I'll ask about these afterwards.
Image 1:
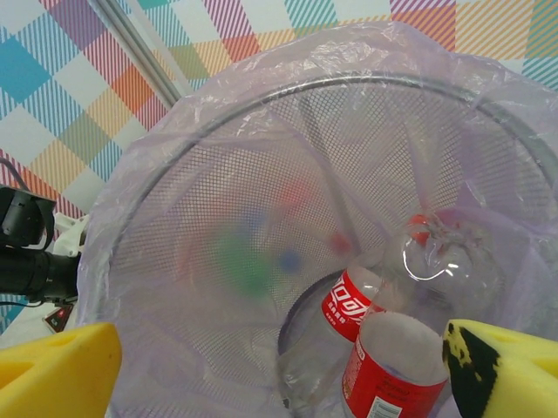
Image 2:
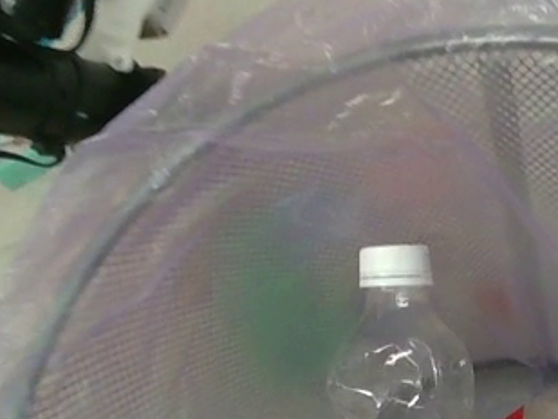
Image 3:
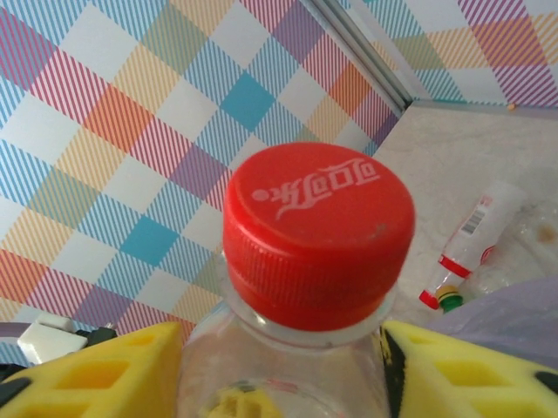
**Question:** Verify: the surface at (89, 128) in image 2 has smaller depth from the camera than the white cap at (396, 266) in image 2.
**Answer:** No.

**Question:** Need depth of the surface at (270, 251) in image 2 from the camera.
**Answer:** ~11.1 inches.

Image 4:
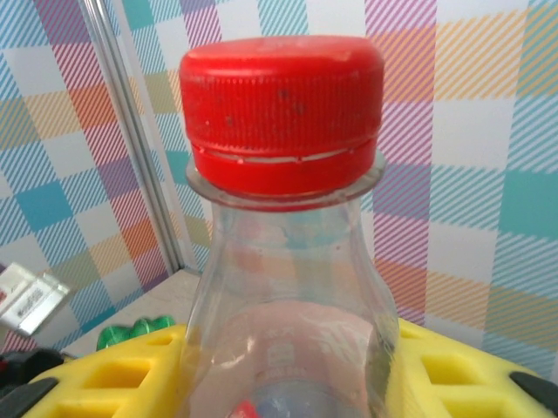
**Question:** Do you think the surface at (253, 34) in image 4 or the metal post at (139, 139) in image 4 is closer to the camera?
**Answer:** The surface at (253, 34) in image 4.

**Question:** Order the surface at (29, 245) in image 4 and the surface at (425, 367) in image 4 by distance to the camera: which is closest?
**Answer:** The surface at (425, 367) in image 4.

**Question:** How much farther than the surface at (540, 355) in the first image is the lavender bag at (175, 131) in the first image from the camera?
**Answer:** ~7.5 inches.

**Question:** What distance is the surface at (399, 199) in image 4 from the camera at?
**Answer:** ~20.5 inches.

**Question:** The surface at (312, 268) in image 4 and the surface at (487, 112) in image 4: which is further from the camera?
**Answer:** The surface at (487, 112) in image 4.

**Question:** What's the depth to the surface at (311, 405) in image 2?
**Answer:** ~14.9 inches.

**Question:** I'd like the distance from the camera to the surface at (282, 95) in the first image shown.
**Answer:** ~10.4 inches.

